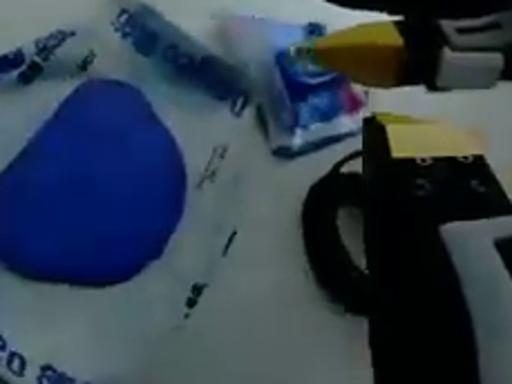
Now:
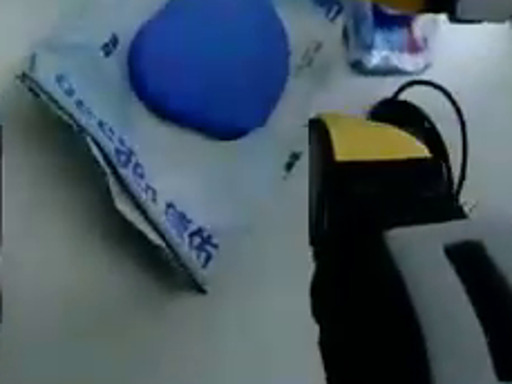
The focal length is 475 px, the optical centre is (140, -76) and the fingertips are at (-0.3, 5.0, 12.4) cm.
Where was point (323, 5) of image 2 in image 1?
[225, 99]
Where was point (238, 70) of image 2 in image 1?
[121, 203]
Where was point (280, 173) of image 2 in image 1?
[181, 310]
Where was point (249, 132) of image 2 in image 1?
[141, 269]
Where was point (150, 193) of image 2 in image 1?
[16, 362]
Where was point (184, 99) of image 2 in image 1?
[54, 253]
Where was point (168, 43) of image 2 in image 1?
[29, 194]
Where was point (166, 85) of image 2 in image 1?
[30, 243]
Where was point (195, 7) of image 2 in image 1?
[61, 142]
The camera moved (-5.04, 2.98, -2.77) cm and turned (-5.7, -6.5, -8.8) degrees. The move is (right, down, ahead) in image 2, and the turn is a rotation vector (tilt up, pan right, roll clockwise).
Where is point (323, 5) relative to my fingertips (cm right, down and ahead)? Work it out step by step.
In image 1: (225, 99)
Lens distortion: too large to triangulate
Depth ≈ 27.7 cm
Right of the camera ≈ 11.4 cm
Down from the camera ≈ 5.0 cm
From the fingertips = (right, down, depth) - fingertips = (11.4, 5.0, 27.7) - (-0.3, 5.0, 12.4) = (11.7, 0.0, 15.3) cm
If I closed now, would that point be between the fingertips? no
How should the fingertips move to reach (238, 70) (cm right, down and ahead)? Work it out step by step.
In image 1: (121, 203)
Lens distortion: too large to triangulate
Depth ≈ 20.9 cm
Right of the camera ≈ 4.5 cm
Down from the camera ≈ 6.7 cm
From the fingertips = (right, down, depth) - fingertips = (4.5, 6.7, 20.9) - (-0.3, 5.0, 12.4) = (4.8, 1.7, 8.5) cm
If I closed now, would that point be between the fingertips? no
